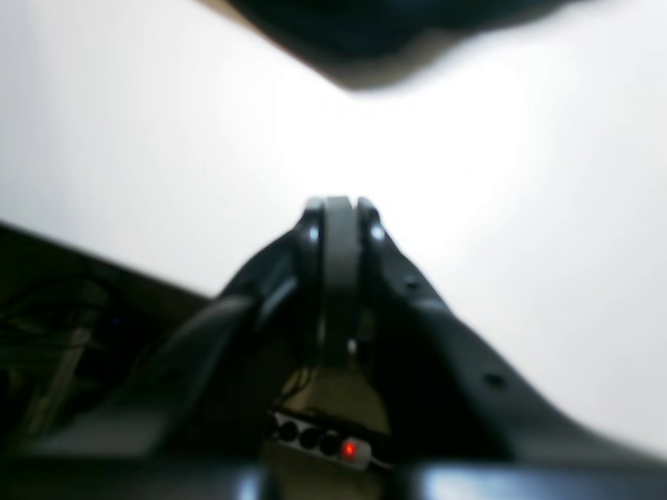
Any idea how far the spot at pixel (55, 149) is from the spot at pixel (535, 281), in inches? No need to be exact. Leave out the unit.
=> 10
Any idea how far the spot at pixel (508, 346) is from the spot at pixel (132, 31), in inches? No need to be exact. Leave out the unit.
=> 11
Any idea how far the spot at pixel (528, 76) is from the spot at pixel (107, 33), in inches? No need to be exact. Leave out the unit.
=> 10
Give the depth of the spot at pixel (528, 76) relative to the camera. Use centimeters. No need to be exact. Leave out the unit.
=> 23
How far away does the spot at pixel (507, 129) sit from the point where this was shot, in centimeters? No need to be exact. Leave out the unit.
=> 22
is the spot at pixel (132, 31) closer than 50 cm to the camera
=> yes
